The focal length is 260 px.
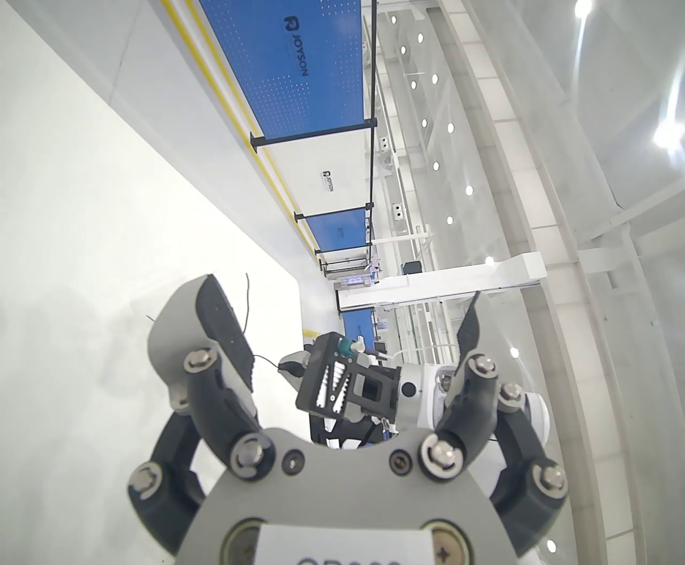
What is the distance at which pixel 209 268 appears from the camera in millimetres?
379

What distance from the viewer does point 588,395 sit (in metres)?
3.60

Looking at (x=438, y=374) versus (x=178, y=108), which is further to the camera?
(x=178, y=108)

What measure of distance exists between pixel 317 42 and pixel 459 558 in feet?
7.37

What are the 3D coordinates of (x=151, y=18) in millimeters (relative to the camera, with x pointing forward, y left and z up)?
(1111, 969, 1290)

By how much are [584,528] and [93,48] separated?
292.47 inches

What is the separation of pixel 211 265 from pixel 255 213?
217.9 centimetres

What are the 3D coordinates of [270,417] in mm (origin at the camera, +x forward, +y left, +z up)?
(517, 161, -278)

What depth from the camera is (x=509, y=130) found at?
14.167 ft

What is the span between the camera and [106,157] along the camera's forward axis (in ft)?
0.73

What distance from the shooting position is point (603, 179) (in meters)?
3.25

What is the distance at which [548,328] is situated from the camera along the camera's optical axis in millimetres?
4189

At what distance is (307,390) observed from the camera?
0.20 meters

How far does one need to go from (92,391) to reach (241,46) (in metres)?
2.21

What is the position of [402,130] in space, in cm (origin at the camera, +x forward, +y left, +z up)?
(612.4, -128.8, 368.9)

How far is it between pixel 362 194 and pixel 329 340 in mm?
3343

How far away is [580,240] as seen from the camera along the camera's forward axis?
3795 millimetres

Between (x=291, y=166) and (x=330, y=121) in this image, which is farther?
(x=291, y=166)

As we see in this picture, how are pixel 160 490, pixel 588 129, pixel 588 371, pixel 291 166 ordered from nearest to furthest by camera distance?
pixel 160 490
pixel 291 166
pixel 588 129
pixel 588 371

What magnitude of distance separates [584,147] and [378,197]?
3.68m

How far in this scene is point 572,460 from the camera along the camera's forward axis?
386.6cm

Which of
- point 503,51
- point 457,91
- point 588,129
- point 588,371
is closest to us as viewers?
point 588,129

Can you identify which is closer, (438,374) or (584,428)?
(438,374)
